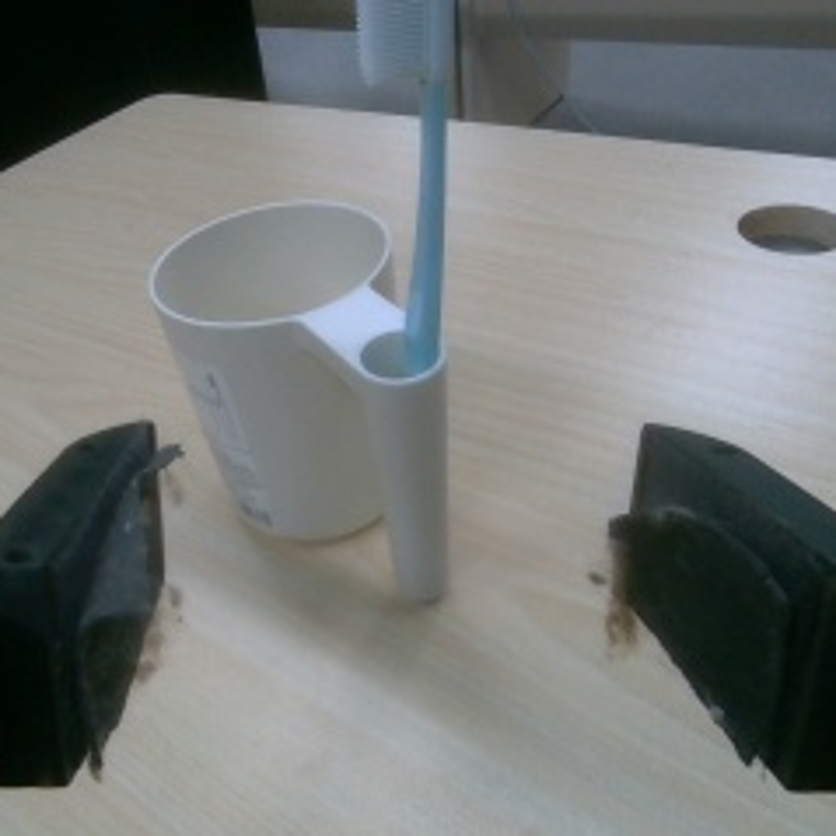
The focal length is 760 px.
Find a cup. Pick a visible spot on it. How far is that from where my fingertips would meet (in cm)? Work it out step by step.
Where the fingertips would meet: at (384, 463), depth ≈ 11.2 cm
Cup: at (271, 285), depth ≈ 26.9 cm
Forward = object depth - fingertip depth = 26.9 - 11.2 = 15.7 cm
Right of the fingertips ≈ -2.7 cm
Down from the fingertips ≈ -5.4 cm
Straight-line distance = sqrt(forward^2 + right^2 + down^2) = sqrt(15.7^2 + (-2.7)^2 + (-5.4)^2) = 16.8 cm
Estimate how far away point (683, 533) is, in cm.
8.5
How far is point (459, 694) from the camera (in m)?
0.222
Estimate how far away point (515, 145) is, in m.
0.485
